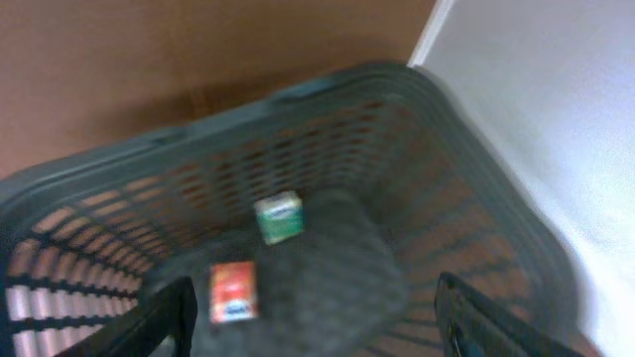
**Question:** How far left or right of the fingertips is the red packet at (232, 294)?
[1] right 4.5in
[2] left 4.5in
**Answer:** 2

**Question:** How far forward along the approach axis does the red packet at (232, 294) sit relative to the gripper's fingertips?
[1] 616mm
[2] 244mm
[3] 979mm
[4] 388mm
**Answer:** 2

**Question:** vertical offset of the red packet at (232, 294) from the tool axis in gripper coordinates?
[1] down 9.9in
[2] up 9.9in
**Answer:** 1

